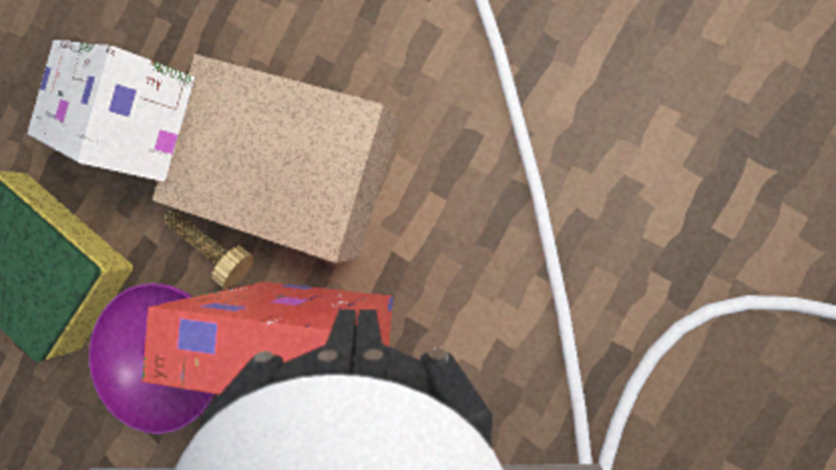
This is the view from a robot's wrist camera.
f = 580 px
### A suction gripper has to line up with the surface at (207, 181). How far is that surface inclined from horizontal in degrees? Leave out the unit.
0

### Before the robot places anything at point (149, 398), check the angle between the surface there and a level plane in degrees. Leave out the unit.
37

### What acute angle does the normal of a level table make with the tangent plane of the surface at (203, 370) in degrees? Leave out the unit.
90

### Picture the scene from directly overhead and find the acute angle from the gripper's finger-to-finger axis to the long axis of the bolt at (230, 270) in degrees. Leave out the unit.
37

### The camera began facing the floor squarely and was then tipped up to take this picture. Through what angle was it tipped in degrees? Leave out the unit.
9

